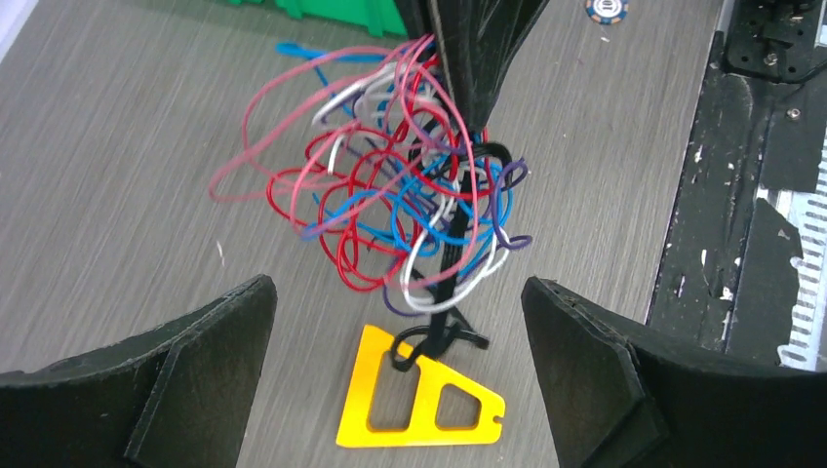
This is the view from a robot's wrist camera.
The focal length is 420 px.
**Question:** Say whether the arm needs to shift left or right to align with the yellow triangle at (423, 434).
[1] left
[2] right
**Answer:** [2] right

**Question:** Find the distance between the yellow triangle at (423, 434) and the camera.
[1] 67 centimetres
[2] 33 centimetres
[3] 16 centimetres
[4] 8 centimetres
**Answer:** [2] 33 centimetres

